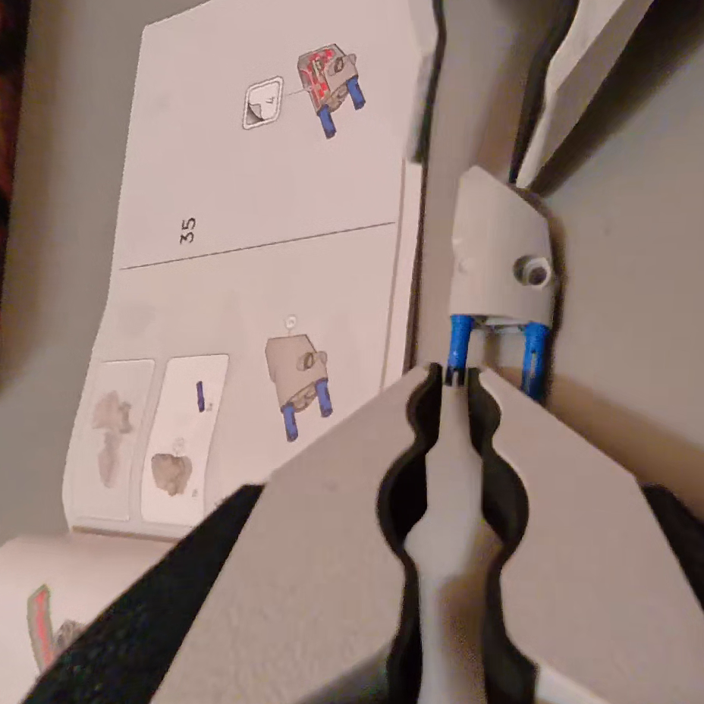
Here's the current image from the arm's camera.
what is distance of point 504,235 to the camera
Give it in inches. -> Approximately 5.8in.
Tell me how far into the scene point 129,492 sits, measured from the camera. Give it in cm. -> Depth: 20.6cm.
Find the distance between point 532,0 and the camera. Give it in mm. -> Roughly 175mm from the viewpoint.
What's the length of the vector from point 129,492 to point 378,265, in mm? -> 108mm
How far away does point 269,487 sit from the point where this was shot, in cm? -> About 9.8cm.
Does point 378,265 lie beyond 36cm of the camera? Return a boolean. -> false
